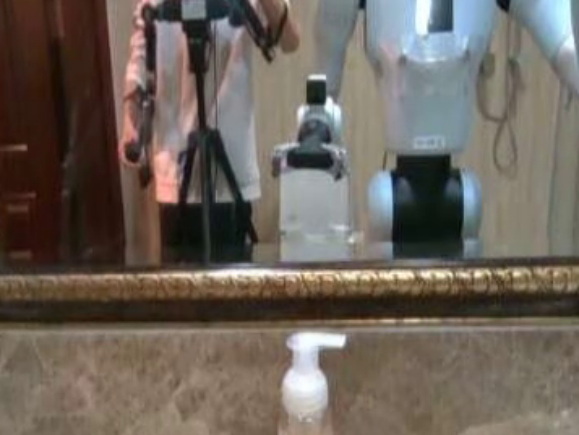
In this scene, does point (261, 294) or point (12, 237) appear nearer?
point (261, 294)

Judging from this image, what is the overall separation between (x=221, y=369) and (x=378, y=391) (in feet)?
0.572

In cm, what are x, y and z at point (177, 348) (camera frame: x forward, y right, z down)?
(55.8, -12.2, 10.6)

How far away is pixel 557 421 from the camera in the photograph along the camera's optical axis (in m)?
0.578

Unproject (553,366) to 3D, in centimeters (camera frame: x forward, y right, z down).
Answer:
(57.0, 28.0, 12.0)

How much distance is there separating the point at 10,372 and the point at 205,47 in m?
0.707

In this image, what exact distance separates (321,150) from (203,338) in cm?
22.9

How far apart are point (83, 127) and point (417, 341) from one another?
164.6 cm

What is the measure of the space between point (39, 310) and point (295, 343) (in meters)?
0.289

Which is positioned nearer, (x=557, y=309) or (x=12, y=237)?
(x=557, y=309)

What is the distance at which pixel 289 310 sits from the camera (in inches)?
21.37

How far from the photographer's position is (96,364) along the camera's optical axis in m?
0.566

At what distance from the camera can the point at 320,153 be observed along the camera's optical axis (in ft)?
2.151

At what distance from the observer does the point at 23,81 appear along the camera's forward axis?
6.082 ft

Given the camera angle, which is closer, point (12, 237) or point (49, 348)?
point (49, 348)

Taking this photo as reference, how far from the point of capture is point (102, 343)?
560 mm

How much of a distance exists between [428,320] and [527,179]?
230.3cm

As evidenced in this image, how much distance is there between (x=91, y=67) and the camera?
188.5cm

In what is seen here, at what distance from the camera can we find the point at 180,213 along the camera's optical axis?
142.1cm

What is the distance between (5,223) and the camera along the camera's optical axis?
1.878 m

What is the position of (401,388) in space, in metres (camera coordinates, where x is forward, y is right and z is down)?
(0.577, 0.122, 0.142)
